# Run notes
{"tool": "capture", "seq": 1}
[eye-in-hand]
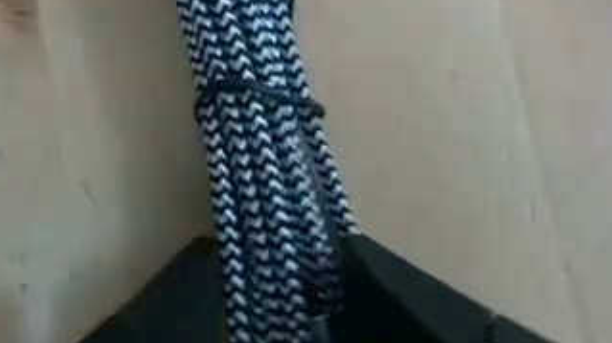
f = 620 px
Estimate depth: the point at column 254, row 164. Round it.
About 9 centimetres.
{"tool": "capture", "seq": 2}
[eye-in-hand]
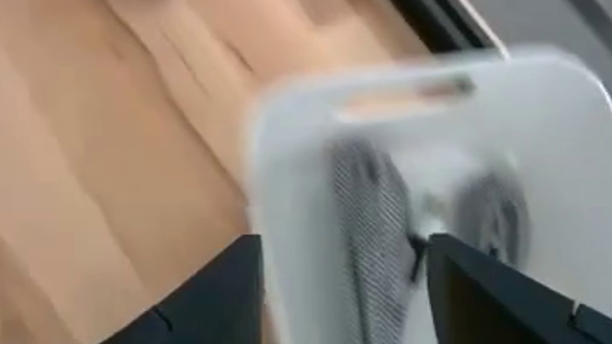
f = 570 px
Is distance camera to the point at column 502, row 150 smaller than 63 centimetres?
yes
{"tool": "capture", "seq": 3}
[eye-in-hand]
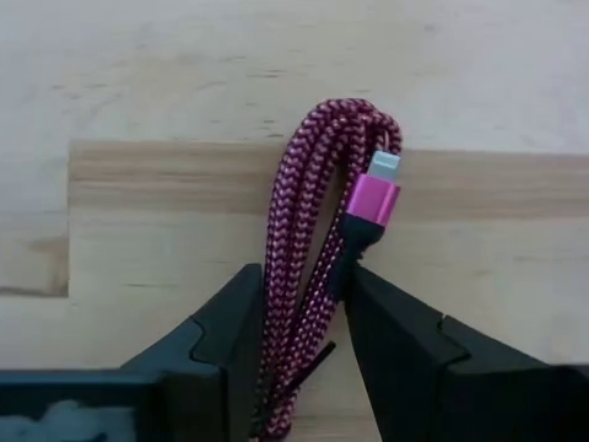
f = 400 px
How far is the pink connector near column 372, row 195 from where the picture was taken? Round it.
I'd estimate 10 centimetres.
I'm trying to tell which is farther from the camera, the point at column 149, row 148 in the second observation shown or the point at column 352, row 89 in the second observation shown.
The point at column 149, row 148 in the second observation shown is further away.
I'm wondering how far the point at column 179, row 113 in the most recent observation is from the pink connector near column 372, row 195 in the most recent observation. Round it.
About 5 centimetres apart.
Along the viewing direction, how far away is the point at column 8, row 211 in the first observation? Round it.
Close to 9 centimetres.
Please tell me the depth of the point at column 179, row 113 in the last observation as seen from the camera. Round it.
Roughly 10 centimetres from the viewpoint.
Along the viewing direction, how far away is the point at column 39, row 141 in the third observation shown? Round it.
That's 10 centimetres.
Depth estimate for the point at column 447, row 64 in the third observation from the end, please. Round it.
Roughly 11 centimetres from the viewpoint.
